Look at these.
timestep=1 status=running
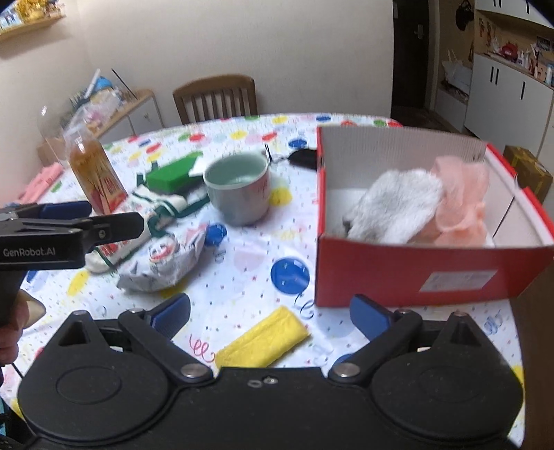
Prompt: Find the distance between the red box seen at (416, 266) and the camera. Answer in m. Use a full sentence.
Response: The red box seen at (416, 266) is at a depth of 0.177 metres.

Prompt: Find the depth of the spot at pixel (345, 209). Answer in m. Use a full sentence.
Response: In camera coordinates, the spot at pixel (345, 209) has a depth of 0.346 metres.

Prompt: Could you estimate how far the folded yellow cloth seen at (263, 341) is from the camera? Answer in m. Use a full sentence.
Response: The picture puts the folded yellow cloth seen at (263, 341) at a depth of 0.215 metres.

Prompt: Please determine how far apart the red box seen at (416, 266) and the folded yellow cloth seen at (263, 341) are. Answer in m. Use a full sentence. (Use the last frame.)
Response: The segment joining the red box seen at (416, 266) and the folded yellow cloth seen at (263, 341) has a length of 0.143 metres.

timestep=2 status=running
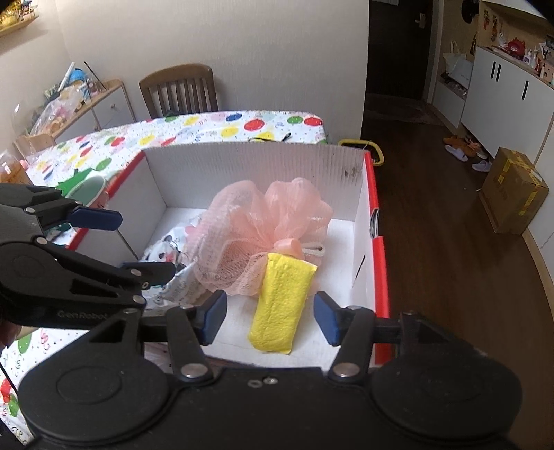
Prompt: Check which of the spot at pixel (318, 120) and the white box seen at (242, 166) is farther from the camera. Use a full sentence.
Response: Out of the spot at pixel (318, 120) and the white box seen at (242, 166), the one further from the camera is the spot at pixel (318, 120).

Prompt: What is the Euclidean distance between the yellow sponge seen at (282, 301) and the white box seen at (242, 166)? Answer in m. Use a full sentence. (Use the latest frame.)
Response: The distance of the yellow sponge seen at (282, 301) from the white box seen at (242, 166) is about 0.156 metres.

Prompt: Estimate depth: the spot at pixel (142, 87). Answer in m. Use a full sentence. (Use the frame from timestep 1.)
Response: The camera's distance to the spot at pixel (142, 87) comes out to 1.080 metres.

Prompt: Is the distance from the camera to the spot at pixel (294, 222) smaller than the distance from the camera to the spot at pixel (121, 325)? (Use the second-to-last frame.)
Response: No

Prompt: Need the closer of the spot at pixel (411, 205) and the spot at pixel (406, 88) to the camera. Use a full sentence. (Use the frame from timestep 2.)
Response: When the spot at pixel (411, 205) and the spot at pixel (406, 88) are compared by distance to the camera, the closer is the spot at pixel (411, 205).

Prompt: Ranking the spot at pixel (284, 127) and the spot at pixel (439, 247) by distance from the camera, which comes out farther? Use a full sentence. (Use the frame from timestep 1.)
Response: Of the spot at pixel (284, 127) and the spot at pixel (439, 247), the camera is farther from the spot at pixel (284, 127).

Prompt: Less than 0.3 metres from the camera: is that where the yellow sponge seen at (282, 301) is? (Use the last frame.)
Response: Yes

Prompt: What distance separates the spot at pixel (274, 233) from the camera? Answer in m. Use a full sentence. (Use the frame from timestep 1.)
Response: The range from the camera to the spot at pixel (274, 233) is 0.328 metres.

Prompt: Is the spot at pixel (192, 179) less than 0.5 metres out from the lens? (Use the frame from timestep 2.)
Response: Yes

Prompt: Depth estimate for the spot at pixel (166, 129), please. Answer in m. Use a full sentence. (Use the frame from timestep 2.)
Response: The camera sees the spot at pixel (166, 129) at a depth of 0.542 metres.

